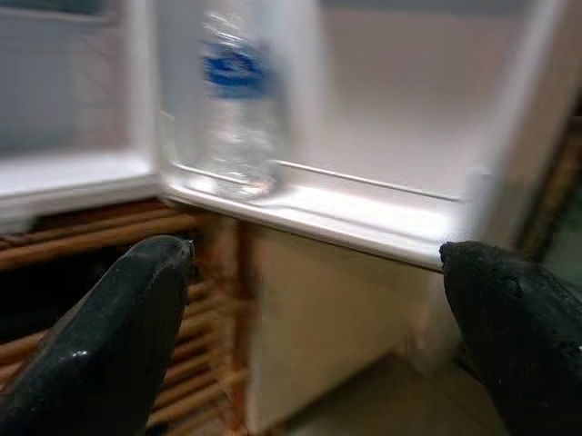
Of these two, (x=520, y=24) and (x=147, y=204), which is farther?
(x=147, y=204)

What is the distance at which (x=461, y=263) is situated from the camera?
8.8 cm

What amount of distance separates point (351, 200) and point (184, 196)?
0.165 metres

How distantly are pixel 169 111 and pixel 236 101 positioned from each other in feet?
0.264

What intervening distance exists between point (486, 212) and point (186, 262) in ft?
0.853

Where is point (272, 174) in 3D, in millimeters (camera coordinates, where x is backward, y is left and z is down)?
(-349, 18, -37)

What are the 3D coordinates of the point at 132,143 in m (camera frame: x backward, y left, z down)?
(-0.524, 0.227, -0.100)

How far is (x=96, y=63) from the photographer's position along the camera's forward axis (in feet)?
1.778

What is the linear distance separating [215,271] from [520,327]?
22.65 inches

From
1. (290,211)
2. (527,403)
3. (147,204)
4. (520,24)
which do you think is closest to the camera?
(527,403)

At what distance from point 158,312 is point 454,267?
0.070 m

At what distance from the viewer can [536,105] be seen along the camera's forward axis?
9.97 inches

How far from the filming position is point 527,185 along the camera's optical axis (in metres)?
0.286

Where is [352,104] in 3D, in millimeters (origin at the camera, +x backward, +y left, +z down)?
(-335, -55, -100)

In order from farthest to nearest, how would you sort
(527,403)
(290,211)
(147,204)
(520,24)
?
(147,204) → (290,211) → (520,24) → (527,403)

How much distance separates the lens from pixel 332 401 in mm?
908

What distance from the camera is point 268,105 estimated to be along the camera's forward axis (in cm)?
31.3

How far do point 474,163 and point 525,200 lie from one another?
0.049 m

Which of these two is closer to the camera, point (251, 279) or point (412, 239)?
point (412, 239)

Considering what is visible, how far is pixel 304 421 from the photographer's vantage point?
0.862m

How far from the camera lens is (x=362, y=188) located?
1.163ft

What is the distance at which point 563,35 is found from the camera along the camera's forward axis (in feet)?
0.768
